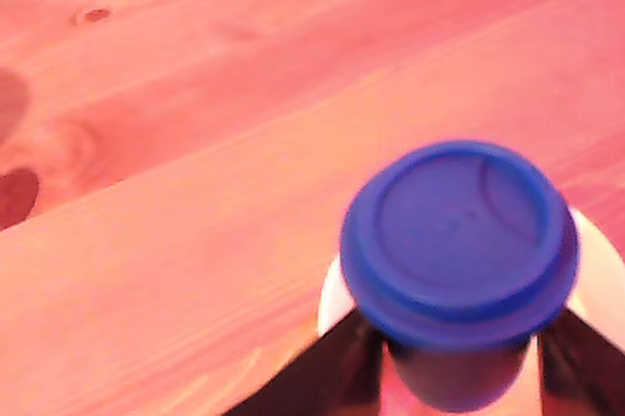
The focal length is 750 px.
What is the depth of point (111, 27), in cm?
35.4
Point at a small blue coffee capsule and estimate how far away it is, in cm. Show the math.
Pixel: (460, 249)
Edges: (373, 324), (565, 207)
Size in the image = √((565 - 373)² + (324 - 207)²) = 225 px
Actual size ≈ 2.9 cm
Distance from the camera = focal length · actual size / size in the image = 750 · 2.9 / 225 = 9.7 cm
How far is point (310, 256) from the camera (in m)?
0.28
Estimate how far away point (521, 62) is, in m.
0.34
